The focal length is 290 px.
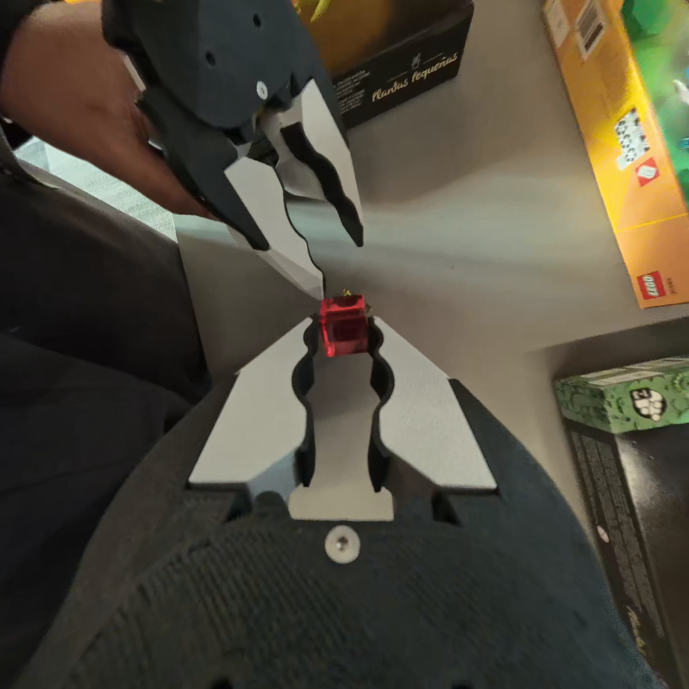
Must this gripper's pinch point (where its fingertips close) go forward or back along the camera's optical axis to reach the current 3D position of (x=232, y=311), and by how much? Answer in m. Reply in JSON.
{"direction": "forward", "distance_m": 0.149}

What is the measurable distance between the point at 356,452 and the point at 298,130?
0.255 m

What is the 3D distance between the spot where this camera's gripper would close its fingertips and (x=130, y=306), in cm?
18.1

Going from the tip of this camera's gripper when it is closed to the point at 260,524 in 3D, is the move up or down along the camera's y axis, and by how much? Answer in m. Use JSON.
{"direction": "down", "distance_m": 0.047}

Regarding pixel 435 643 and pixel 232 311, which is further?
pixel 232 311

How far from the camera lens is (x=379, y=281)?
0.920 feet

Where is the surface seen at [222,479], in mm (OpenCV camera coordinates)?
(-27, 30, 64)

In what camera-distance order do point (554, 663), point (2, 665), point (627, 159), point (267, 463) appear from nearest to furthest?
point (554, 663), point (267, 463), point (2, 665), point (627, 159)

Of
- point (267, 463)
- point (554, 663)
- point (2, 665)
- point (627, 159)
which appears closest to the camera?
point (554, 663)

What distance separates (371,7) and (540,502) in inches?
13.30

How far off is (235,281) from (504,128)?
0.965 feet

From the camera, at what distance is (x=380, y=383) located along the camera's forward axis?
0.347 ft

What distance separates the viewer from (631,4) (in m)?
0.197

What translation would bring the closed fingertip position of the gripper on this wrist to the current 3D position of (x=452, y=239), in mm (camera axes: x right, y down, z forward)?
(101, -84, 118)

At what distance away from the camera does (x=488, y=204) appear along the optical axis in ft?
0.874

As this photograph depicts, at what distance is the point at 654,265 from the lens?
8.81 inches

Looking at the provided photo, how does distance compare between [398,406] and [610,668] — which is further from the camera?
[398,406]

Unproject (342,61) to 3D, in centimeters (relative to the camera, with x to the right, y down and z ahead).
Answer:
(-0.2, -22.3, 22.8)

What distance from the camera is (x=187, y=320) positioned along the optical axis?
293mm

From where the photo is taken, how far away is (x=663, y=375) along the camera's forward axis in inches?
7.60

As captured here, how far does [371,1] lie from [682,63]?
0.724 ft

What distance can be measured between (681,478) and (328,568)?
269 millimetres

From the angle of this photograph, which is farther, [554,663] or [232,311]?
[232,311]

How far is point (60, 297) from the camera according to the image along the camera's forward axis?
0.172 metres

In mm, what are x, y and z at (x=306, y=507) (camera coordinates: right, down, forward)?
(-38, 162, 287)

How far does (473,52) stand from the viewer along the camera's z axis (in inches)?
10.61

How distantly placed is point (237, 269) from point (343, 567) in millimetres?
300
